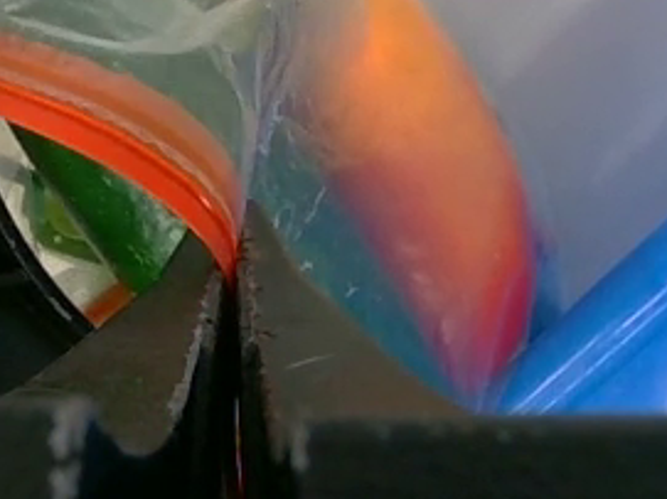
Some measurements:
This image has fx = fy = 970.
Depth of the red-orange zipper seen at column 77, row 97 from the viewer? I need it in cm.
15.2 centimeters.
